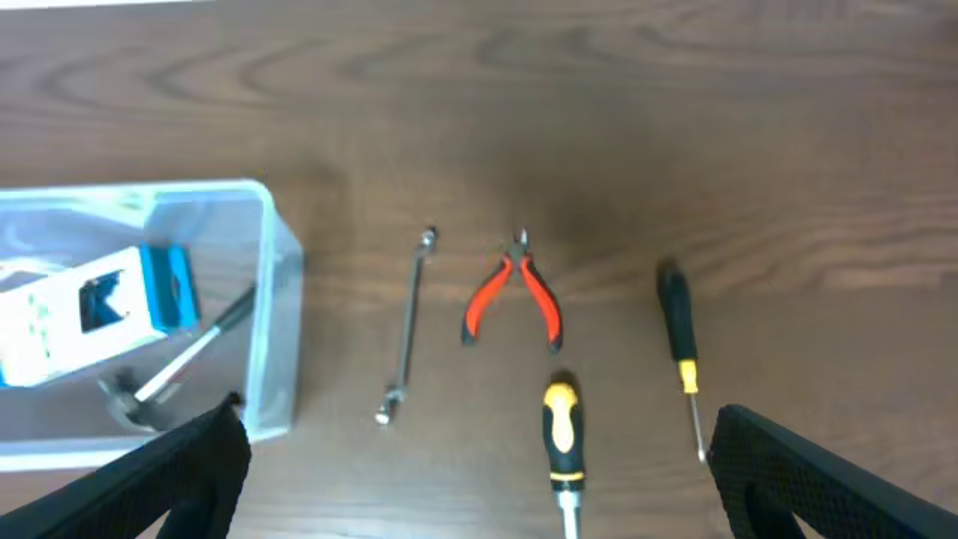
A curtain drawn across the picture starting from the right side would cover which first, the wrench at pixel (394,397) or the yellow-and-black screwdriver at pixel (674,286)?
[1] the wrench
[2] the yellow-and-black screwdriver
2

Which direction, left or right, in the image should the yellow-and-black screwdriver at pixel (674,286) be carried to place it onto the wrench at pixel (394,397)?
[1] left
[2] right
1

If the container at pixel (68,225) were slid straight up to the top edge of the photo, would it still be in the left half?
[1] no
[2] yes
2

